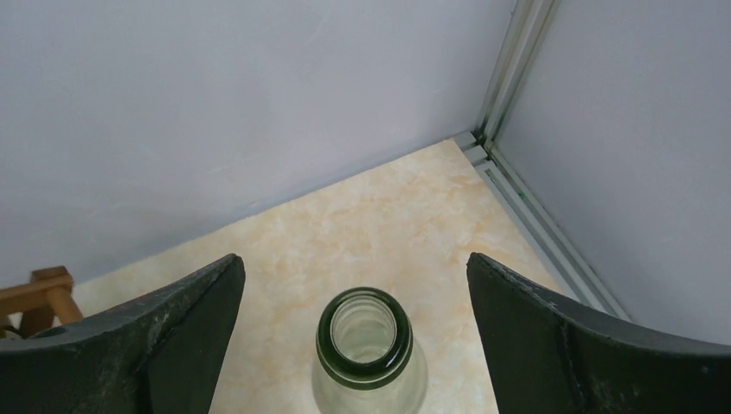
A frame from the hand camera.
Find the left/right offset of the bottle at (369,366) relative to the tips of the gripper.
Right by 0.2 in.
i need the depth for the bottle at (369,366)
4.4 in.
